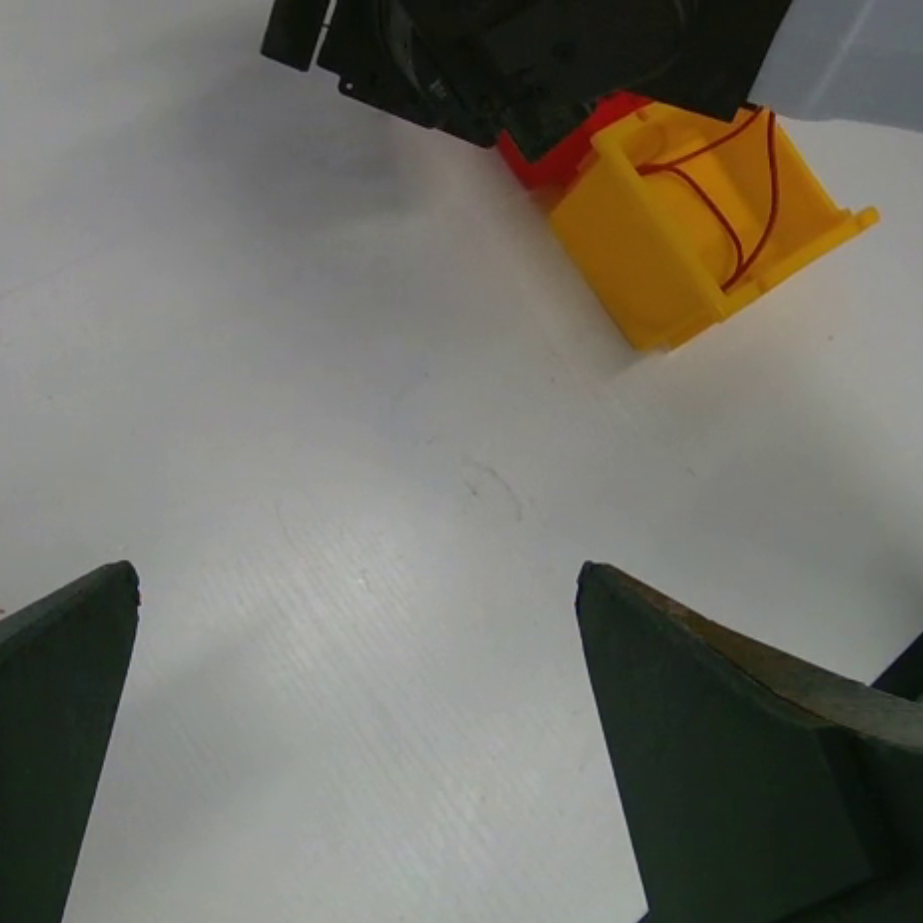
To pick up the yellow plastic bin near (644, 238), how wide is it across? ~116mm.
